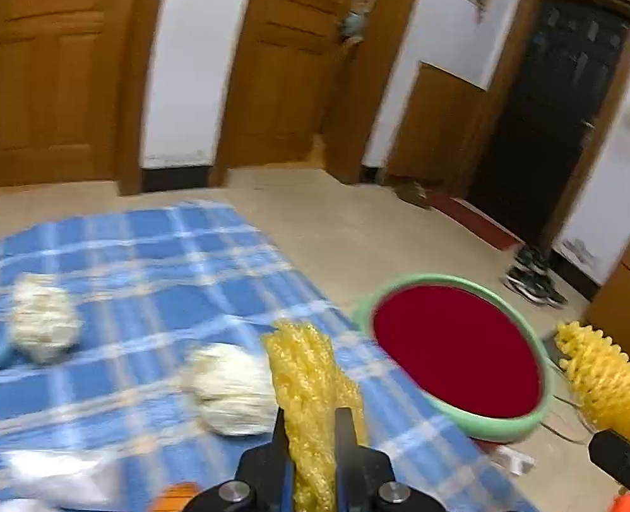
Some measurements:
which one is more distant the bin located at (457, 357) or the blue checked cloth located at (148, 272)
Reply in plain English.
The bin is further away.
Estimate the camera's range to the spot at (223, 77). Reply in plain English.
Maybe 1.575 m.
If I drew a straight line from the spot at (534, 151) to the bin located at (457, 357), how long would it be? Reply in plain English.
2.444 m
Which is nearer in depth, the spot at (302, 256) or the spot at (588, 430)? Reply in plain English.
That's the spot at (588, 430).
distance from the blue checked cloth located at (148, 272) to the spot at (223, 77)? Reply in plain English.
Estimated: 1.507 m.
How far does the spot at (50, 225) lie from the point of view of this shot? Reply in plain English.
0.347 m or so.
